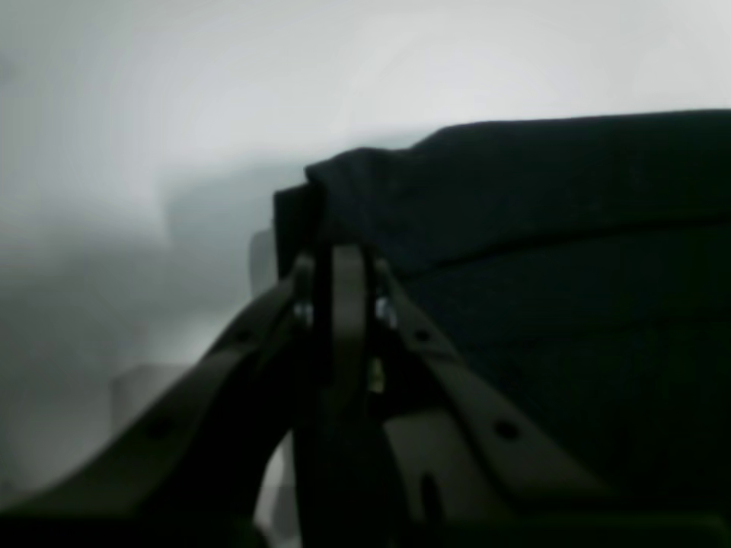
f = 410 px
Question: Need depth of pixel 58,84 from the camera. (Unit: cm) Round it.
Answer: 17 centimeters

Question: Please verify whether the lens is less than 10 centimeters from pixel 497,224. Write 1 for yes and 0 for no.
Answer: 0

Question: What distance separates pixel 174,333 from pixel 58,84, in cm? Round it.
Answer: 12 centimeters

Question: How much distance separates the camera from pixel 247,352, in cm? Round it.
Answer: 8 centimeters

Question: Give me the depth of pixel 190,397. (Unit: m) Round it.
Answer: 0.07 meters

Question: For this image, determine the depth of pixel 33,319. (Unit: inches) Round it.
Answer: 7 inches

